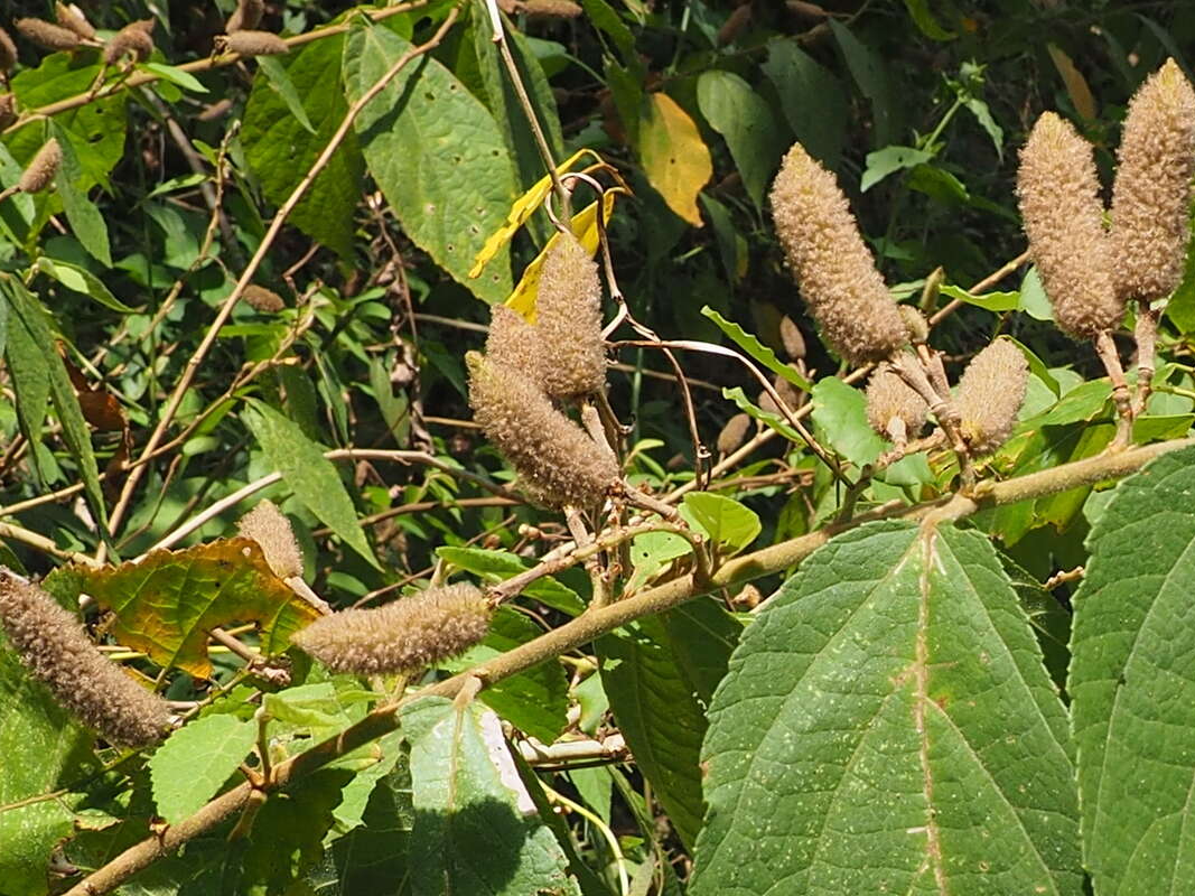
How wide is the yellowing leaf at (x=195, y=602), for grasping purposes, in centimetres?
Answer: 2.1cm
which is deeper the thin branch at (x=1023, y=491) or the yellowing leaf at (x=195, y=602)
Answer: the yellowing leaf
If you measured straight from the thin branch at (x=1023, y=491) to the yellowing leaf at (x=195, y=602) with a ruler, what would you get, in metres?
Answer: 0.143m
